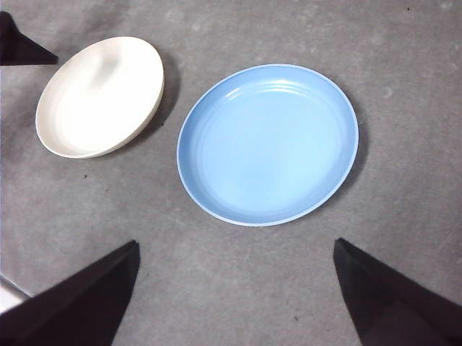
Operator: Within the frame, could more equal-width items be lined up side by side to the right of the white plate at x=103, y=95 than to its left?
Robot: yes
Operator: Suppose you stand behind the camera facing the same way. Which shoulder, right or left, is the white plate at x=103, y=95 farther from?
Robot: right
